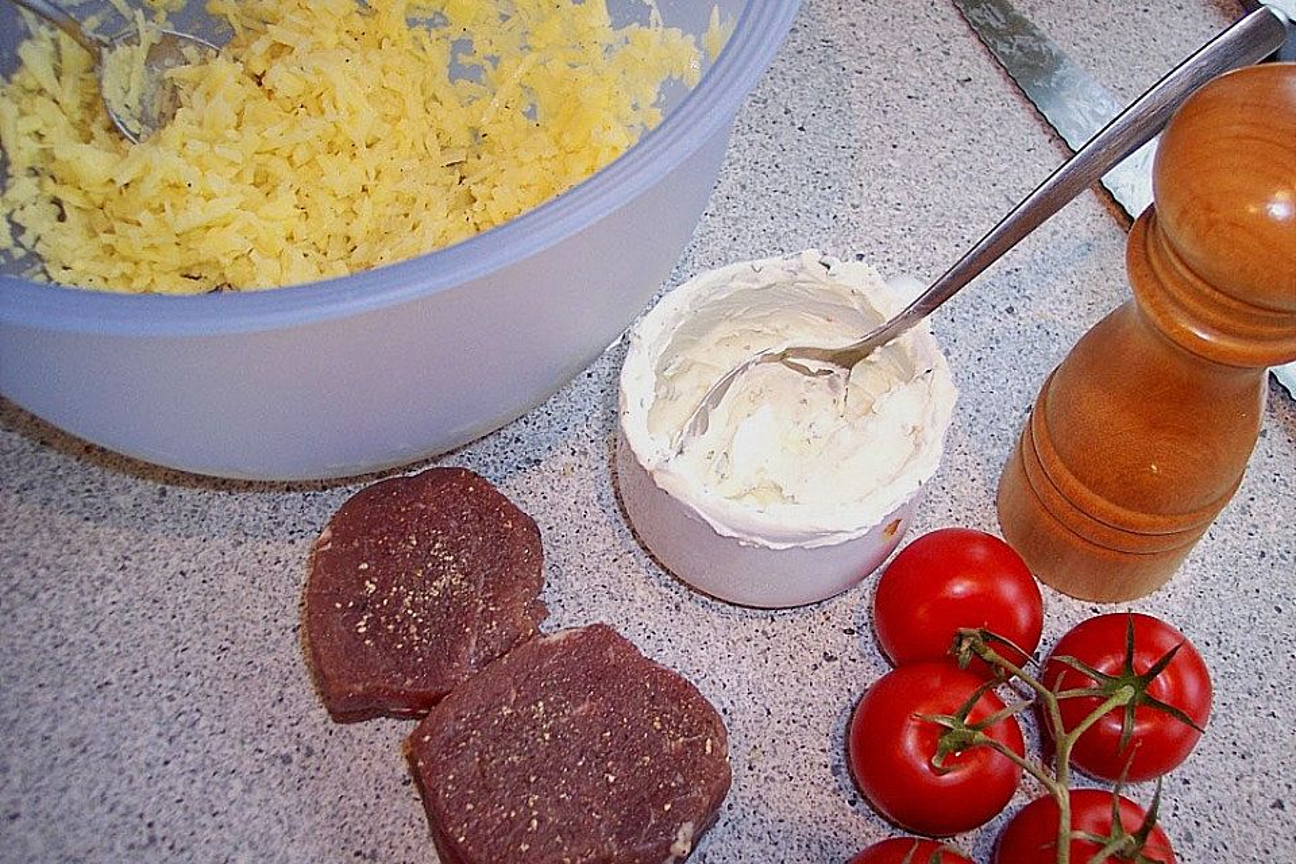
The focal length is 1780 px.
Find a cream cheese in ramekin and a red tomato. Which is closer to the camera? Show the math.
Cream cheese in ramekin: at (782, 409), depth ≈ 55.1 cm
Red tomato: at (914, 747), depth ≈ 48.7 cm
Depths: 48.7 < 55.1
Closer to the camera: red tomato
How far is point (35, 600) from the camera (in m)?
0.546
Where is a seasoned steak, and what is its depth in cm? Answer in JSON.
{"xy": [419, 593], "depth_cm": 52.8}
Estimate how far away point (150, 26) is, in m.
0.569
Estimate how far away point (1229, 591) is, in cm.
55.8
